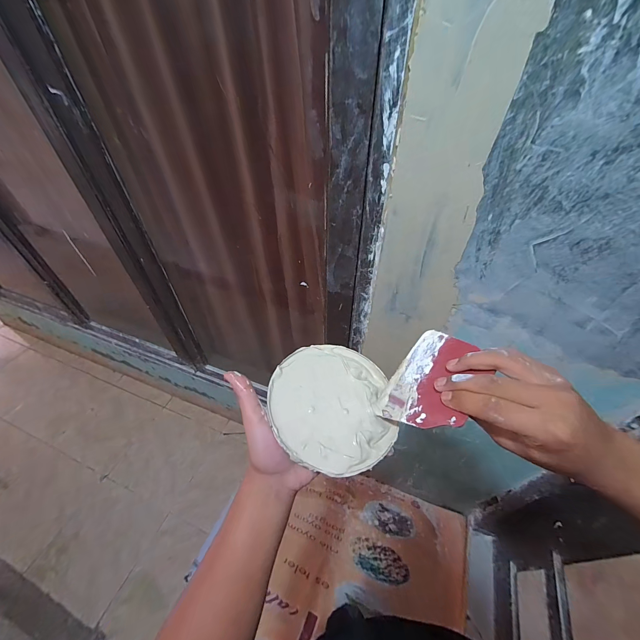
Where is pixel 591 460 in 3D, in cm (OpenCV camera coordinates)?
(21.0, 10.9, 22.3)

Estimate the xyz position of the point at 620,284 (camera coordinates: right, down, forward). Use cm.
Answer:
(46.1, -5.4, 44.2)

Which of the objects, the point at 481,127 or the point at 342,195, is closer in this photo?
the point at 481,127

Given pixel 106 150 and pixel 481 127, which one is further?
pixel 106 150

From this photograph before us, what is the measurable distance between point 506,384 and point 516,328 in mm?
396

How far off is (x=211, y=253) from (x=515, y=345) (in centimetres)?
99.1

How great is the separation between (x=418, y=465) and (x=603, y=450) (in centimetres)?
97.3

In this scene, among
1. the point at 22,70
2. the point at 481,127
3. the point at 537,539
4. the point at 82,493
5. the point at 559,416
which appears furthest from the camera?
the point at 82,493

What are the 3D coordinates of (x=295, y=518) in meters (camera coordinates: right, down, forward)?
(-0.108, 0.867, 1.255)

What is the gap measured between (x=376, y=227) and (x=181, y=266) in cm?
85.6

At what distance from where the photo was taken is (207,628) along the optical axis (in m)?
0.26

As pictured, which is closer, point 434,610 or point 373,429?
point 373,429

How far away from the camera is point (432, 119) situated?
1.306ft

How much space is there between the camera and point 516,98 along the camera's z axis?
1.154 ft

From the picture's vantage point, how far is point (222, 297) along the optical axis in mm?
1261

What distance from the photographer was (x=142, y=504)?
1306mm

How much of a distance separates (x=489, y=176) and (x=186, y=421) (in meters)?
1.63

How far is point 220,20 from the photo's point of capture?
1.909 feet

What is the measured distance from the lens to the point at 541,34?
12.26 inches

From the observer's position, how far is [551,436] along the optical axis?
21.1 cm

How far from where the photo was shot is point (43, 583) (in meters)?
1.05

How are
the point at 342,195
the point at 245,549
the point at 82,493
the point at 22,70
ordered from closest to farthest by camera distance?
the point at 245,549, the point at 342,195, the point at 22,70, the point at 82,493

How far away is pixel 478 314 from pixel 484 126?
0.33 m
